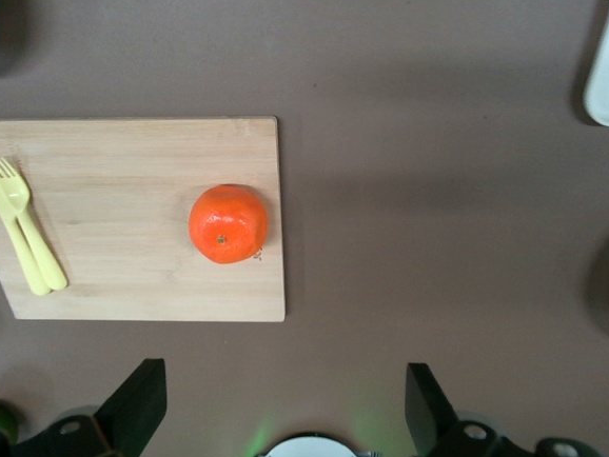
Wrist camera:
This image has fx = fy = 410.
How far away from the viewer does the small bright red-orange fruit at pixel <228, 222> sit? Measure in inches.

14.7 in

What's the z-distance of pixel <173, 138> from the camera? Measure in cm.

39.6 cm

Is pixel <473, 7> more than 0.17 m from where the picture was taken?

yes

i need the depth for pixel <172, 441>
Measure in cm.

61.3 cm

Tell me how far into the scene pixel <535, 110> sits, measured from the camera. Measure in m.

0.388 m

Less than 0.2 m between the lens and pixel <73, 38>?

no

